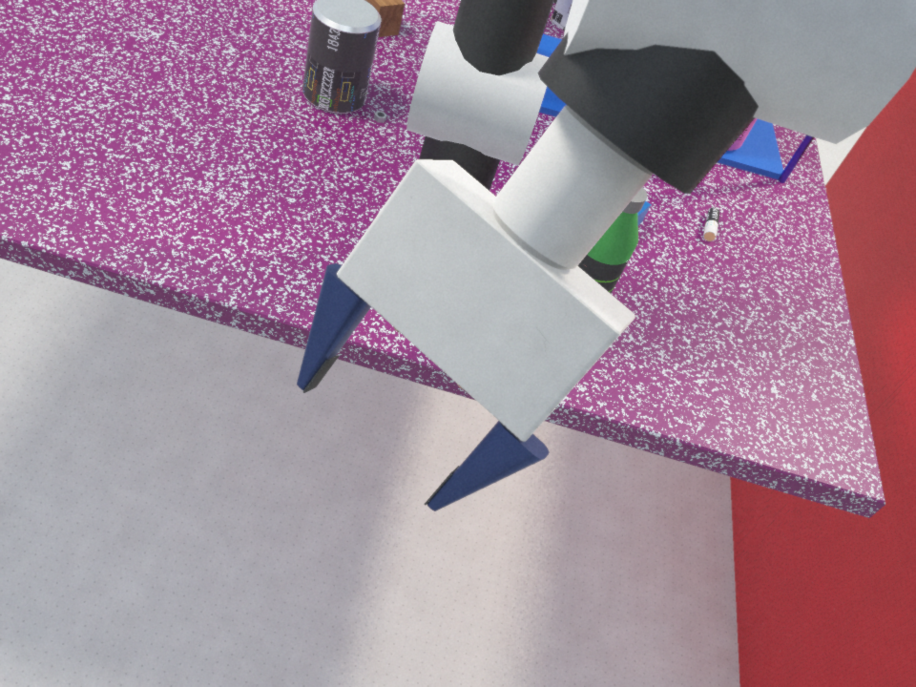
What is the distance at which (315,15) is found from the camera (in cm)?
93.1

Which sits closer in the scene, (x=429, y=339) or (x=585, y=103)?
(x=585, y=103)

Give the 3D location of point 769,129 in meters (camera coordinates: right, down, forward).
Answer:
(0.428, -0.294, 1.206)

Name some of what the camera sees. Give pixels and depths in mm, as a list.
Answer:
- can [341,54]: 944 mm

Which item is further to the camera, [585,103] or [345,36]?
[345,36]

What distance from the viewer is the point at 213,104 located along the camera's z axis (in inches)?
37.86

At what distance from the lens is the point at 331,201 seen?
905 mm

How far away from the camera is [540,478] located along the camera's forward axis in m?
1.703

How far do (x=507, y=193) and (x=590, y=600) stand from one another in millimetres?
1349

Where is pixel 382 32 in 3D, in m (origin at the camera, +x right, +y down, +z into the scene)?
(-0.098, -0.400, 1.130)

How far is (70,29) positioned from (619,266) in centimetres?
67.5

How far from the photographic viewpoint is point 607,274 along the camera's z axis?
2.645 feet

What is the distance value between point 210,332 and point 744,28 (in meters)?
1.583

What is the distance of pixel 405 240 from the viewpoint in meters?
0.337

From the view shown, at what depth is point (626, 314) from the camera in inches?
13.55

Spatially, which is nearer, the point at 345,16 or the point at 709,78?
the point at 709,78

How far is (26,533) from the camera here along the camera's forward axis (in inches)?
54.77

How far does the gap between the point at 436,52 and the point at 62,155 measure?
402 millimetres
